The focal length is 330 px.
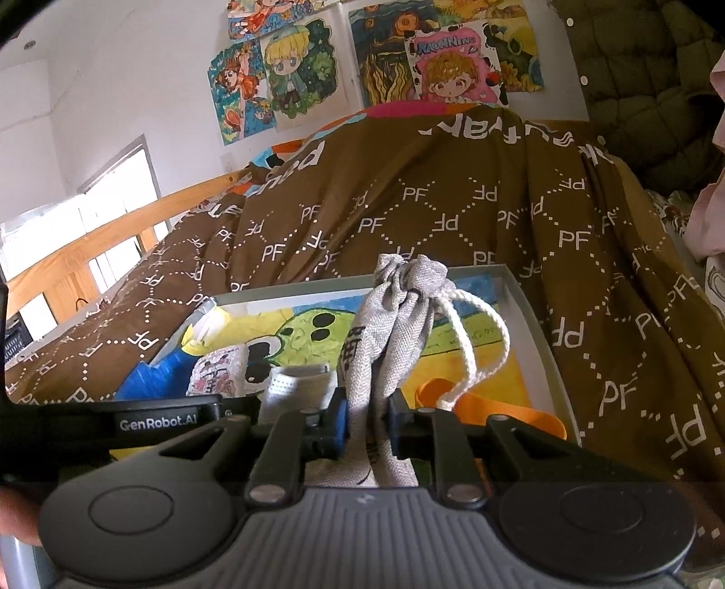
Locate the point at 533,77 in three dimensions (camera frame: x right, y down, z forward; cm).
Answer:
(45.6, -64.9, 66.5)

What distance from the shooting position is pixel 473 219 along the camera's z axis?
388 millimetres

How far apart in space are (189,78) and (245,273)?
1.11 meters

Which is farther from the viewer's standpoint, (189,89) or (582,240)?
(189,89)

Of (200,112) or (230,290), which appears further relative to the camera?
(200,112)

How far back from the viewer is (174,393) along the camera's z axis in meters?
0.29

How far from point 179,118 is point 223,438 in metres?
1.48

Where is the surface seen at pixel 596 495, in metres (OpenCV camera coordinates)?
(0.044, 0.035, 0.046)

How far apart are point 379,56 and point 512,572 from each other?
1.07 meters

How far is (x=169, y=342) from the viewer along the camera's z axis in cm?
32.1

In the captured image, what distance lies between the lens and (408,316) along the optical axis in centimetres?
14.2

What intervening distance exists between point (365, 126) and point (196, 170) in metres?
0.97

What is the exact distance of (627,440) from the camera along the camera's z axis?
0.485 feet

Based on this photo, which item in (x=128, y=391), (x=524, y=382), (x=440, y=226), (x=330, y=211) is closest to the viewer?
(x=524, y=382)

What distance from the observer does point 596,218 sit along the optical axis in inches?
12.14

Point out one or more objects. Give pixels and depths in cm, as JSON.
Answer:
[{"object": "upright pouch", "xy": [394, 313], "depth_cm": 14.2}, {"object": "box", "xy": [530, 313], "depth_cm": 24.5}]

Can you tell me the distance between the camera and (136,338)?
1.068 feet

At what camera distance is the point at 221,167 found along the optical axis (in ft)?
3.66
